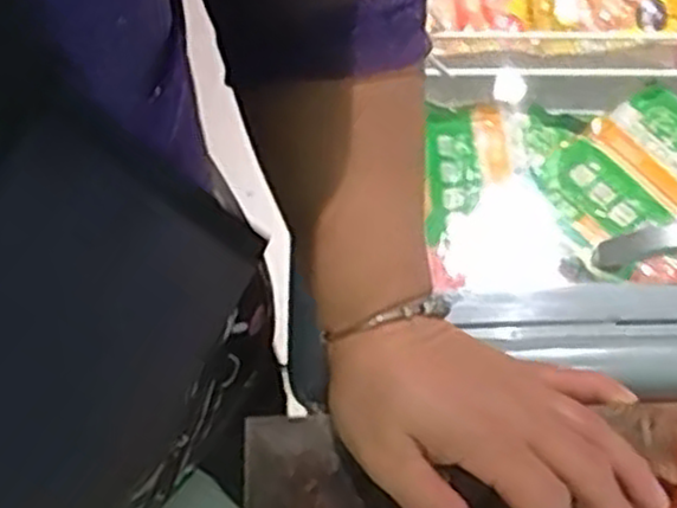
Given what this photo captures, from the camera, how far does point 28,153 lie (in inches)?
7.58

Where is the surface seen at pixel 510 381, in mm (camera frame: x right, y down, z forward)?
(81, 61, 403)

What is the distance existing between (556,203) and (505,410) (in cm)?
49.0

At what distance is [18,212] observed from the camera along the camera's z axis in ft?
0.650

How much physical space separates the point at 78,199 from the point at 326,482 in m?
0.346

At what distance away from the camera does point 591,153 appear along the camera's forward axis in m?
0.851

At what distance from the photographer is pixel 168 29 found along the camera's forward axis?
0.743 ft

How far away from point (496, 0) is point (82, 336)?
833 mm

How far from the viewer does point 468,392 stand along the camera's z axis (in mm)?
390

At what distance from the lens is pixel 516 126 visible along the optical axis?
2.961 feet

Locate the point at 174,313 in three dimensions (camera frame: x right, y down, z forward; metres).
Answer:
(-0.045, 0.017, 0.242)

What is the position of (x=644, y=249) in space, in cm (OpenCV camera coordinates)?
(22.0, -0.2, 62.3)

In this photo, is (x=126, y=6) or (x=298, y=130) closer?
(x=126, y=6)

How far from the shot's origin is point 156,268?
0.233m

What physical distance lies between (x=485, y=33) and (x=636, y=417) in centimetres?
59.7

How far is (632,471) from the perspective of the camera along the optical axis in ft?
1.311

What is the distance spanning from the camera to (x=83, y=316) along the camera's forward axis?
0.732 feet

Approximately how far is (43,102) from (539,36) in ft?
2.656

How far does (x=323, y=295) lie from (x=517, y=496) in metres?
0.126
